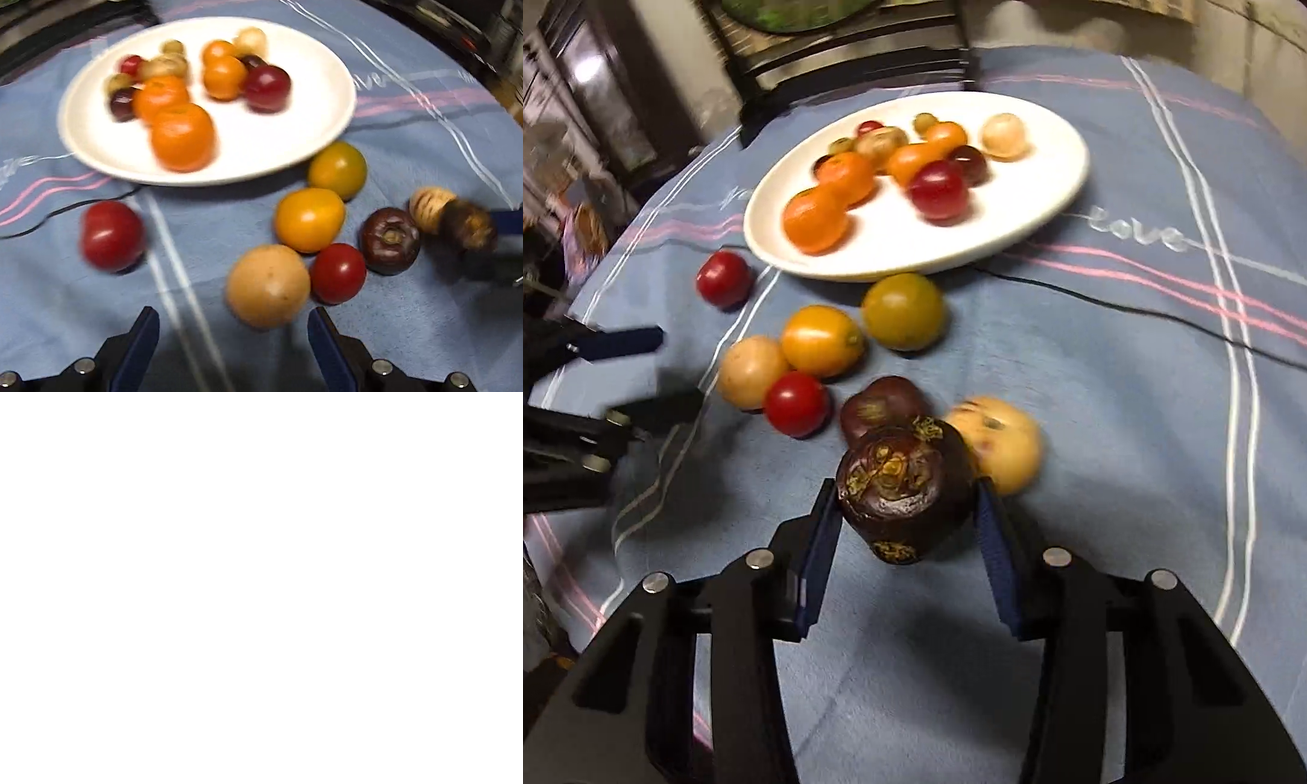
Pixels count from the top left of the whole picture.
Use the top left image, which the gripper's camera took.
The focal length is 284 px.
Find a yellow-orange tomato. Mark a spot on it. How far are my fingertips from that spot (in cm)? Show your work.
Where the fingertips would meet: at (231, 311), depth: about 13.1 cm
Yellow-orange tomato: at (308, 220), depth: about 14.5 cm
Forward = object depth - fingertip depth = 14.5 - 13.1 = 1.4 cm
Right of the fingertips: about 4.0 cm
Down from the fingertips: about -4.4 cm
Distance = sqrt(forward^2 + right^2 + down^2) = sqrt(1.4^2 + 4.0^2 + (-4.4)^2) = 6.1 cm
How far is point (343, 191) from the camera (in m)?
0.166
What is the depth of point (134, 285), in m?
0.161
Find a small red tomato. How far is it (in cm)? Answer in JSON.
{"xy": [338, 273], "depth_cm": 13.7}
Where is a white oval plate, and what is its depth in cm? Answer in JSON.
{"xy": [306, 128], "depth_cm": 20.4}
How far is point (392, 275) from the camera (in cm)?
15.6
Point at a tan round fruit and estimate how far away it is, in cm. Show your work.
Pixel: (268, 286)
Edges: (241, 321), (294, 251)
Span in pixels = sqrt((294 - 241)^2 + (321 - 251)^2) = 88 px
Actual span: about 4.4 cm
Depth = focal length * actual span / span in pixels = 284 * 4.4 / 88 = 14.2 cm
